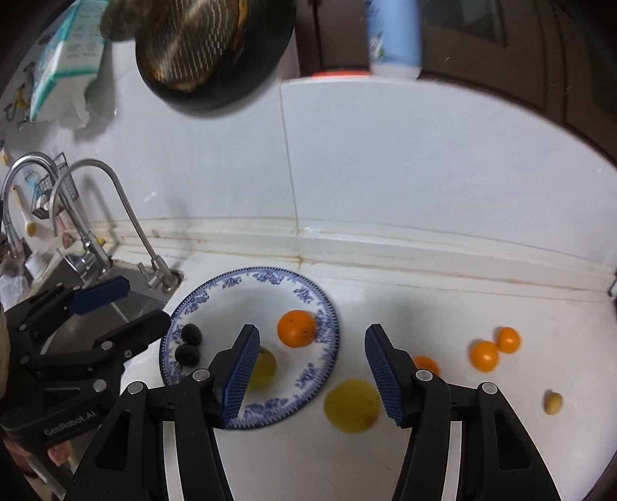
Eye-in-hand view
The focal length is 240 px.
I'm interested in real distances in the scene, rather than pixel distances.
Point 244,120 lies at a distance from point 193,232 of about 0.216 m.
Point 147,378 sits 0.216 m from the camera.
From the lens, point 331,302 is about 0.290 m away.
The photo places point 193,232 at a depth of 0.372 m.
The real-world distance between point 331,302 and point 489,350 is approximately 0.197 m.
